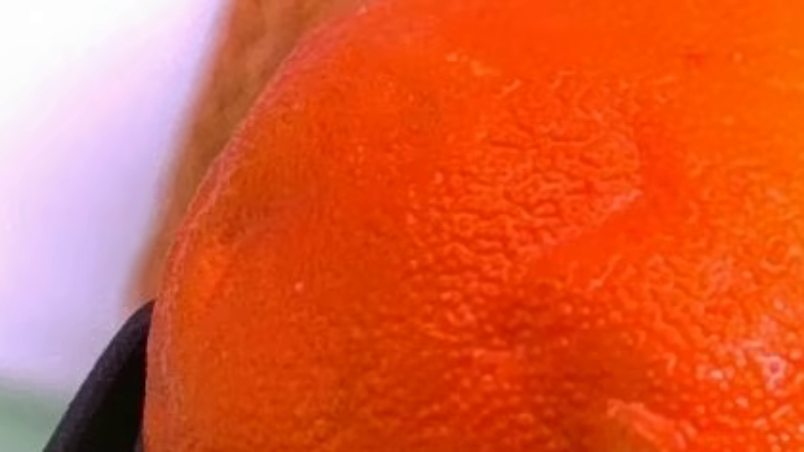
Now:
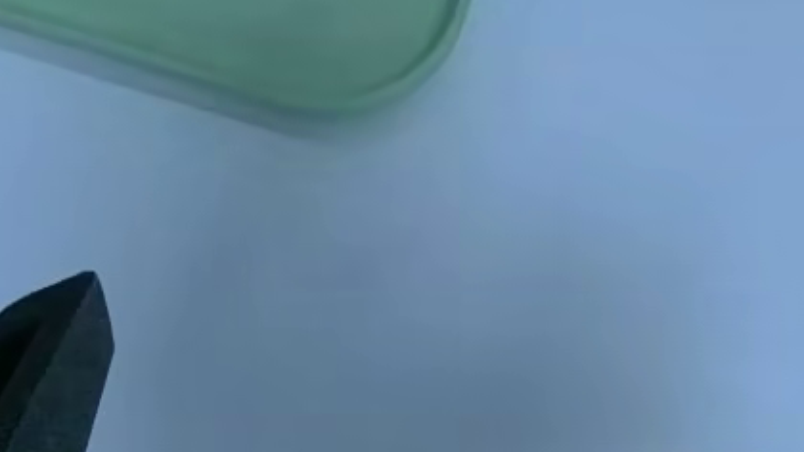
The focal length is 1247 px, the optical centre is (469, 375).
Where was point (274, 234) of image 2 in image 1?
out of view
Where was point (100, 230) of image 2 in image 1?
out of view
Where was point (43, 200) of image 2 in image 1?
out of view
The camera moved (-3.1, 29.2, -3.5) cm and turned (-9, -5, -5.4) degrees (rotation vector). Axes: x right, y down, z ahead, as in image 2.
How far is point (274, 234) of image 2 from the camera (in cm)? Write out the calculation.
In image 1: out of view, so can't triangulate
Estimated depth ~ 30.9 cm
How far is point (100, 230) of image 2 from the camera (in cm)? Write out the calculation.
In image 1: out of view, so can't triangulate
Estimated depth ~ 31.0 cm
